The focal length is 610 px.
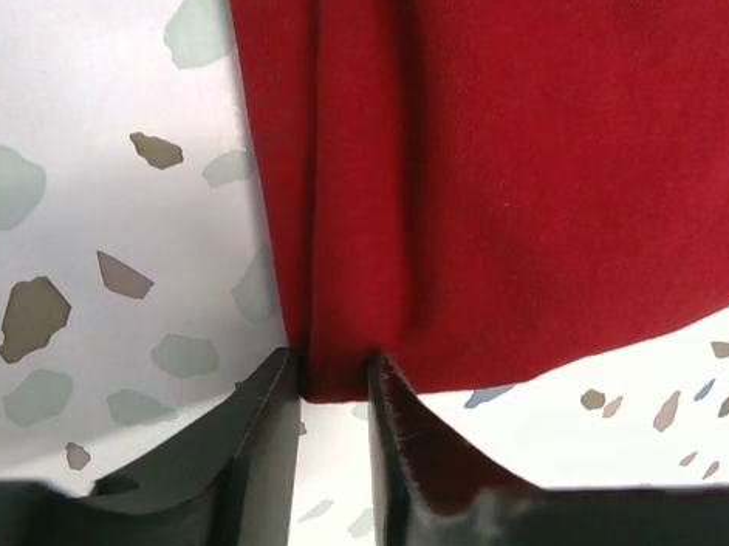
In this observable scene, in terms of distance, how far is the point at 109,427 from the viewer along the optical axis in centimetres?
14.2

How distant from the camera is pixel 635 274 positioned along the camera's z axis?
0.536 ft

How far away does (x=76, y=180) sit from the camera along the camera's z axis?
0.113 metres

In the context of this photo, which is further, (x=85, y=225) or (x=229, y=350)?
(x=229, y=350)

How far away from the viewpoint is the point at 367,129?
0.129 metres

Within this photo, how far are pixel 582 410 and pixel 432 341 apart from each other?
8.6 cm

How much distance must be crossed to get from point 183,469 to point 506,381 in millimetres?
117

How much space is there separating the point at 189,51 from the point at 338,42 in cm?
2.9

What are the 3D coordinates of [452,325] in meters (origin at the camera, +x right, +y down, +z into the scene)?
(0.023, 0.014, 0.157)

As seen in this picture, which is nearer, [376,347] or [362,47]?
[362,47]

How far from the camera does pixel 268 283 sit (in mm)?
140

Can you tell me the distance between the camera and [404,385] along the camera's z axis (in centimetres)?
12.3

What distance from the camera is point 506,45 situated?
127mm

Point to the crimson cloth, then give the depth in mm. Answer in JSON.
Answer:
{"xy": [511, 118], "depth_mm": 134}

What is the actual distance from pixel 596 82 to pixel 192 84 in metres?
0.091

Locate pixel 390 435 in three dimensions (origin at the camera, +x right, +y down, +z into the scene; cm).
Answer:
(0.4, 2.5, 9.3)

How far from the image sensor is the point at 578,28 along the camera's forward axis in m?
0.132

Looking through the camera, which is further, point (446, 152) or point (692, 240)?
point (692, 240)
